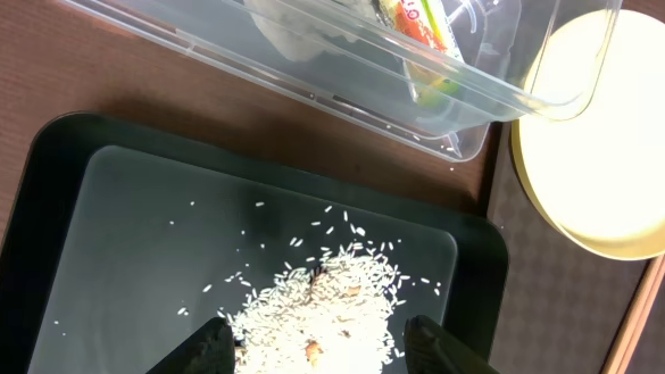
Q1. Along the approach vector, what's the offset from the TCP to the black tray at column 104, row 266? Roughly is fine. Don't use digits.
A1. Eleven centimetres.

Q2. Sideways, where's the black tray compared to the fingertips? Roughly is fine. Don't use digits.
A2. Twelve centimetres left.

